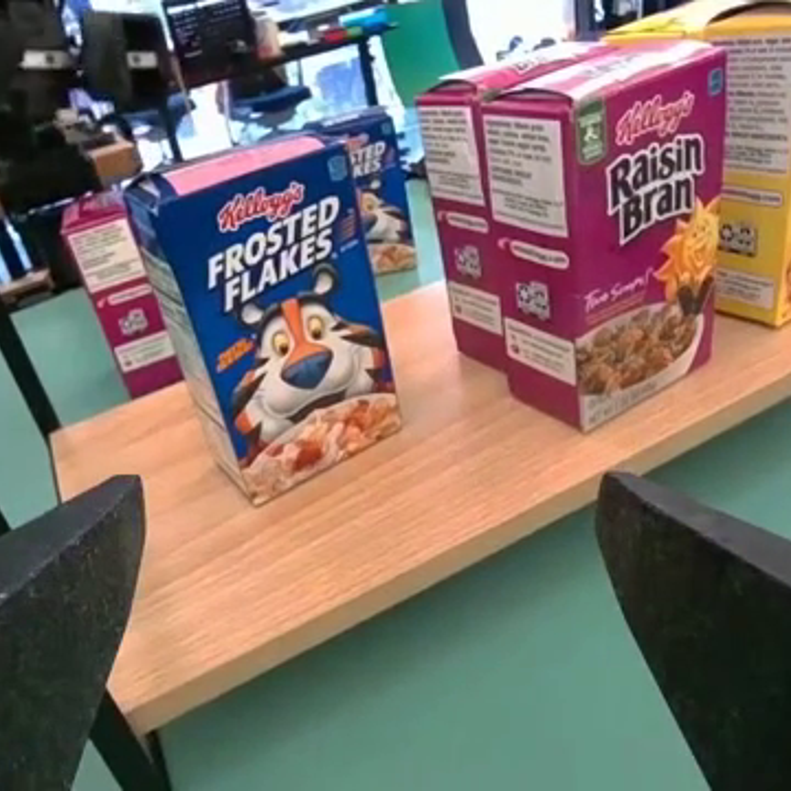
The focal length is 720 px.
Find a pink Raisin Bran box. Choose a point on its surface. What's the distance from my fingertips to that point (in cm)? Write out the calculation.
Where the fingertips would meet: pixel (394, 519), depth ≈ 10.9 cm
Pink Raisin Bran box: pixel (605, 132), depth ≈ 21.7 cm
Forward = object depth - fingertip depth = 21.7 - 10.9 = 10.8 cm
Right of the fingertips ≈ 7.5 cm
Down from the fingertips ≈ -10.0 cm
Straight-line distance = √(forward² + right² + down²) = √(10.8² + 7.5² + (-10.0)²) = 16.5 cm
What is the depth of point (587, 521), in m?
0.291
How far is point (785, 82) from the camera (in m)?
0.249
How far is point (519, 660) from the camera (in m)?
0.242
